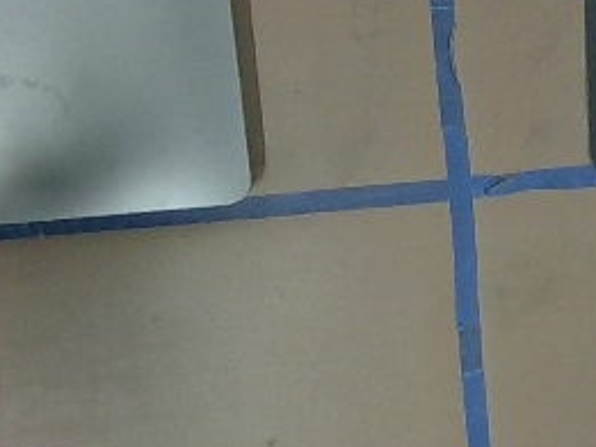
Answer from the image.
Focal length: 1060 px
Q: Depth estimate for the spot at pixel (x=218, y=140), please.
A. 36 in B. 17 in
A: B.
Q: What is the depth value of the spot at pixel (x=546, y=142)?
A. 9 in B. 17 in
A: B.
Q: I'd like to know the distance between the spot at pixel (x=455, y=192) and the spot at pixel (x=380, y=87).
A. 8 in B. 4 in C. 15 in D. 2 in
A: D.
Q: What distance separates the spot at pixel (x=535, y=153) from the spot at pixel (x=218, y=140)?
A. 9 in B. 3 in C. 5 in
A: C.
Q: For this image, is the spot at pixel (x=391, y=117) less than 8 in away from the camera?
A. Yes B. No
A: B.
